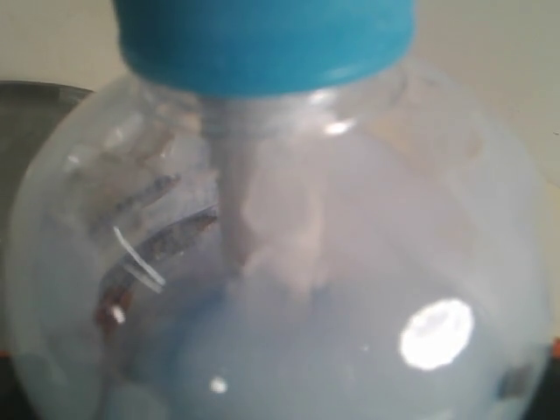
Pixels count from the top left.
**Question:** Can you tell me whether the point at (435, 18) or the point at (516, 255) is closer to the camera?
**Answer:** point at (516, 255)

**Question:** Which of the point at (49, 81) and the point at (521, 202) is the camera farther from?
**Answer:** point at (521, 202)

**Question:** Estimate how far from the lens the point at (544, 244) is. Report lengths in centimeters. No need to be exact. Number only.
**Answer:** 38

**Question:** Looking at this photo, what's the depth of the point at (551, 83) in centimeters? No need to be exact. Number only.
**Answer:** 40

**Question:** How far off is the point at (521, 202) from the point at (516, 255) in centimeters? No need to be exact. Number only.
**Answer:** 7

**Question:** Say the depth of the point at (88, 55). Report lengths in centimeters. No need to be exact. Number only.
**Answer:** 38

